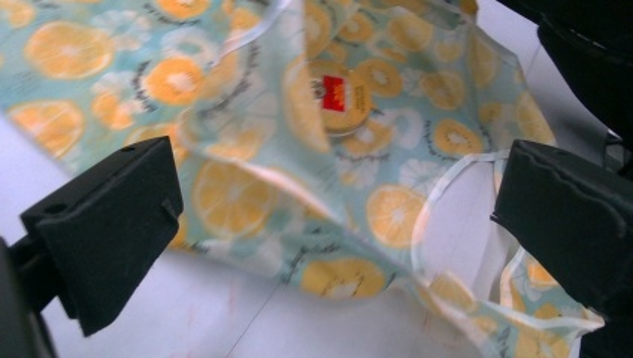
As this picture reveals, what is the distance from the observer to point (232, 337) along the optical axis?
184 mm

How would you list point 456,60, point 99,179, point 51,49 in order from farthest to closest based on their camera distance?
point 456,60
point 51,49
point 99,179

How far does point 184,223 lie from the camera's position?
0.183 m

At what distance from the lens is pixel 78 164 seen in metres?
0.201

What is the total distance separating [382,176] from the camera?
0.257m

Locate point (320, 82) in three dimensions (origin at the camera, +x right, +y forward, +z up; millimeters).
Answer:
(3, 258, 77)

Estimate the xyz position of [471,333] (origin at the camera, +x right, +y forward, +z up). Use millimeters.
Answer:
(96, 200, -96)

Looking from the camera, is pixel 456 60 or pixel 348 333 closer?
pixel 348 333

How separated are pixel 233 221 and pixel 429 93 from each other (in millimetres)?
232

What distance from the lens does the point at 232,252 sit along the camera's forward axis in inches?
7.04

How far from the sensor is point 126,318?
0.576 feet

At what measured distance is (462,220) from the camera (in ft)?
0.841

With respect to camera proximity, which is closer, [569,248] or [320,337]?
[569,248]

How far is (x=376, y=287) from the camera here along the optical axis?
0.181 m

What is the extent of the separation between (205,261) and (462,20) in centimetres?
26.2

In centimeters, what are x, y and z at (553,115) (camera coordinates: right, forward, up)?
(25.7, 35.0, 6.9)

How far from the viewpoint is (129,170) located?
6.8cm

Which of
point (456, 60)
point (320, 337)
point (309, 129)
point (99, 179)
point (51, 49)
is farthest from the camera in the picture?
point (456, 60)

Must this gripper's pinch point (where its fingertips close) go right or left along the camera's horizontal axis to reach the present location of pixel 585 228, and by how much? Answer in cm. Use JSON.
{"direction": "right", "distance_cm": 5.0}

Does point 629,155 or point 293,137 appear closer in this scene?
point 293,137

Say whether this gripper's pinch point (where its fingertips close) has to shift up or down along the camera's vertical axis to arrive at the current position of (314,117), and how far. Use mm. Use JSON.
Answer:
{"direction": "up", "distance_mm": 27}

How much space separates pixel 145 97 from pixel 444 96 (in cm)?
26.6

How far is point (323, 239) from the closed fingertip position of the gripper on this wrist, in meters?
0.075

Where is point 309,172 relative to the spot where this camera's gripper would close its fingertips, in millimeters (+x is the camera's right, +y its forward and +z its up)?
(-8, 59, -1)

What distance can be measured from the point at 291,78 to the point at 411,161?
14.3 cm

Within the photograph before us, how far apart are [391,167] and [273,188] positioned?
12.7 cm

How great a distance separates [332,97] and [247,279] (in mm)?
148
